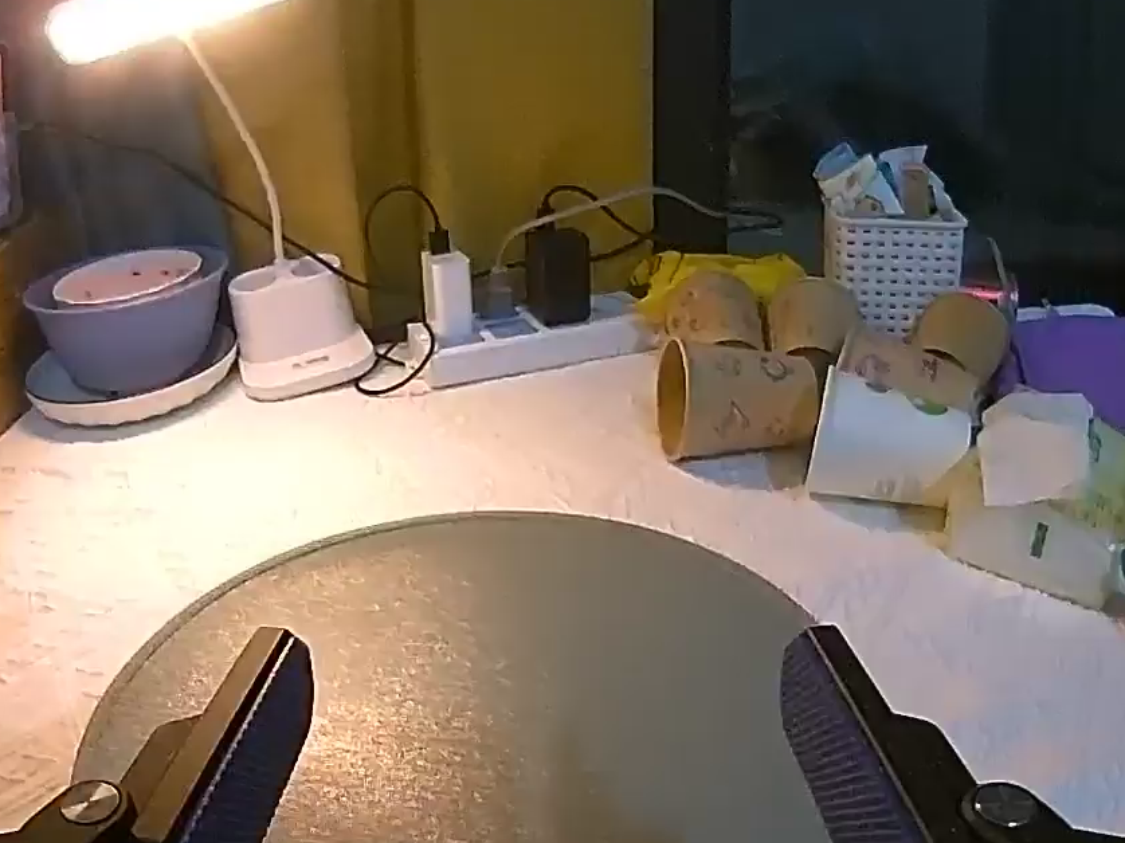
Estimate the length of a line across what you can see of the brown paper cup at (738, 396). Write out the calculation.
Physical span ≈ 6.0 cm
Edges: (738, 346), (738, 451)
Span in the image = 451 - 346 = 105 px
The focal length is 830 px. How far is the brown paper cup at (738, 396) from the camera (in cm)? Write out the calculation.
Depth = focal length × physical span / span in the image = 830 × 6.0 / 105 = 47.4 cm
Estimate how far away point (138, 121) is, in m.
0.578
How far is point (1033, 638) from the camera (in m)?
0.317
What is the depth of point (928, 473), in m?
0.392
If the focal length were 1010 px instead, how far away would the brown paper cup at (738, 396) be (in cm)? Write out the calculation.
Depth = focal length × physical span / span in the image = 1010 × 6.0 / 105 = 57.7 cm
